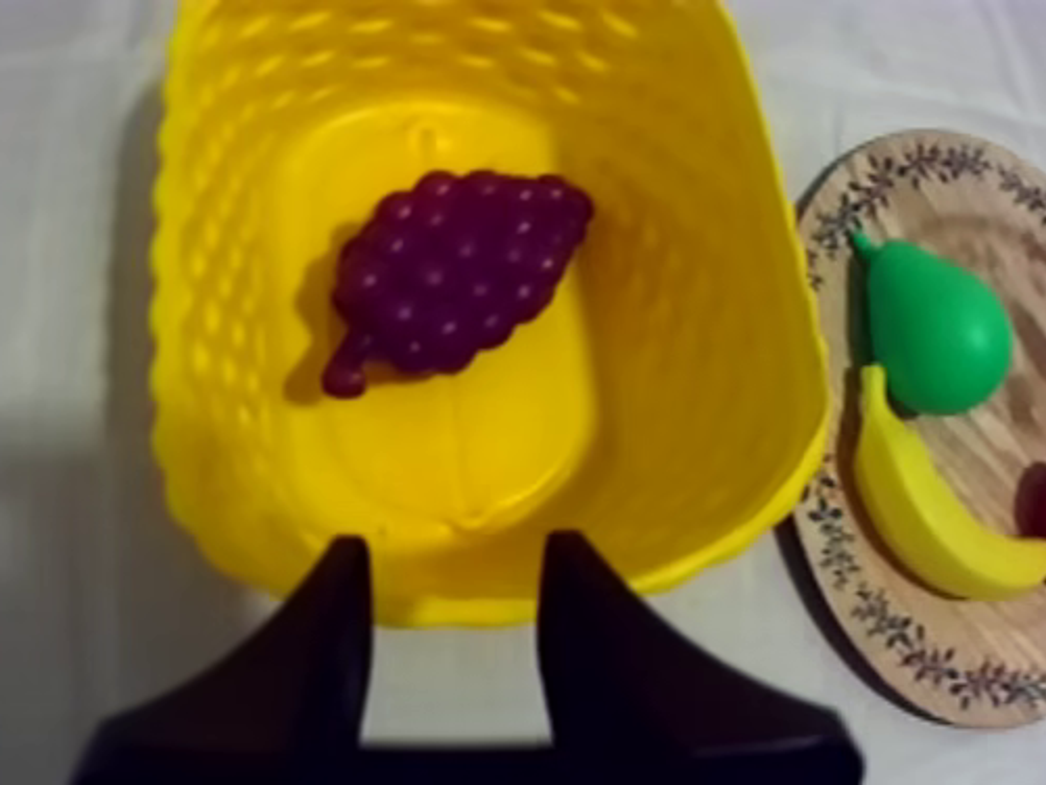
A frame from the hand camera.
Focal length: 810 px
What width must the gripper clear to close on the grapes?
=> The true width of the grapes is 7.1 cm.
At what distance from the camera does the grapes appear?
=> The estimated depth of the grapes from the camera is 27.9 cm.
